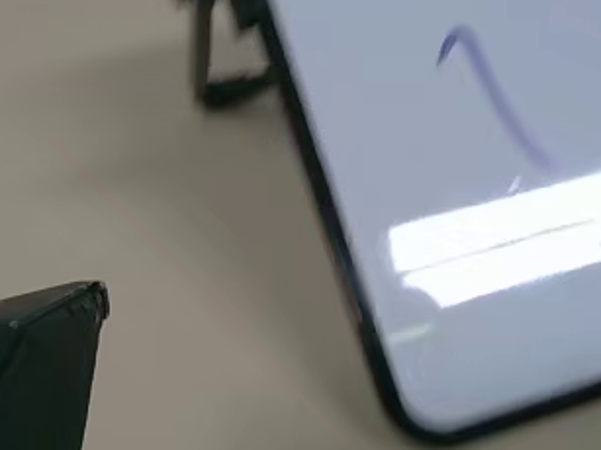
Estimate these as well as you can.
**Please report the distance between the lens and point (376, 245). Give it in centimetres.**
~17.1 centimetres

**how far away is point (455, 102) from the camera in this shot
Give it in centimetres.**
~18.2 centimetres

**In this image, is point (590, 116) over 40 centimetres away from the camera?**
nope

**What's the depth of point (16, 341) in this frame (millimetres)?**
~74 millimetres

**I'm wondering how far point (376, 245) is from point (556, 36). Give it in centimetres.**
~7.1 centimetres

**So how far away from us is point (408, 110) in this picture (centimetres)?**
~18.1 centimetres

